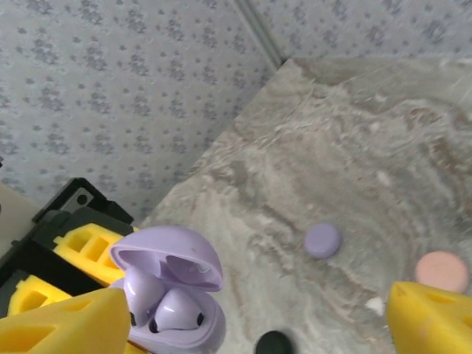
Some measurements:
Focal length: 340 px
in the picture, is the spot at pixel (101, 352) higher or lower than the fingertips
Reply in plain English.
The spot at pixel (101, 352) is lower in the picture.
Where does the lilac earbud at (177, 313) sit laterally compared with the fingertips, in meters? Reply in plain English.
Lining my fingers up with the lilac earbud at (177, 313) takes a sideways move of 0.027 meters to the left.
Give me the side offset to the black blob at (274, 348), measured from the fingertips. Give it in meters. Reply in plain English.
The left/right gap between the gripper fingers and the black blob at (274, 348) measures 0.024 meters to the right.
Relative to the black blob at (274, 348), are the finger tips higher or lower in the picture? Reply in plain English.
The finger tips are higher in the picture.
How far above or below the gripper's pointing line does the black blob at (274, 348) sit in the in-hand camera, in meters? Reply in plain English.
Looking through the wrist camera, the vertical separation between the gripper's forward line and the black blob at (274, 348) is 0.280 meters down.
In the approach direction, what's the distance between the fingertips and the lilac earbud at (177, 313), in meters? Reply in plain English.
In the pointing direction, the distance still to close between the jaws and the lilac earbud at (177, 313) is 0.015 meters.
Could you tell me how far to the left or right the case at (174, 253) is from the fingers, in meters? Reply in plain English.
Measured sideways from the fingers, the position of the case is 0.029 meters to the left.
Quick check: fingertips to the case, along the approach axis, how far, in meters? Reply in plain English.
The approach depth from the fingertips to the case is about 0.027 meters.
